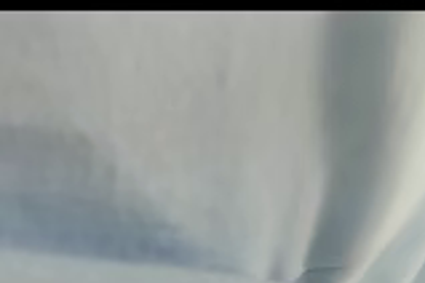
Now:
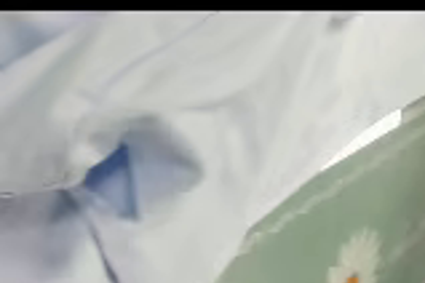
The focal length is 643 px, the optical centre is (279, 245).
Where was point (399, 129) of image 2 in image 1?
out of view
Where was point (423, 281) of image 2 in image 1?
out of view
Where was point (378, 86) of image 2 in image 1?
out of view
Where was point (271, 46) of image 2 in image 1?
out of view
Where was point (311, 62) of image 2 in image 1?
out of view
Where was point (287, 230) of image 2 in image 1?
out of view
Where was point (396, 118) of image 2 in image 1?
out of view
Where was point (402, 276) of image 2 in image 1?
out of view
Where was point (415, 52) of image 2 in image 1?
out of view
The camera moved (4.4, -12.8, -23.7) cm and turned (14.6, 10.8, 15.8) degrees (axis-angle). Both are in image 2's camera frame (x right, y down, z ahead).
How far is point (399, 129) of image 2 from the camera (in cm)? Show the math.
In image 1: out of view, so can't triangulate
Depth ≈ 52.7 cm
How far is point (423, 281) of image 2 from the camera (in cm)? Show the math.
In image 1: out of view, so can't triangulate
Depth ≈ 72.9 cm
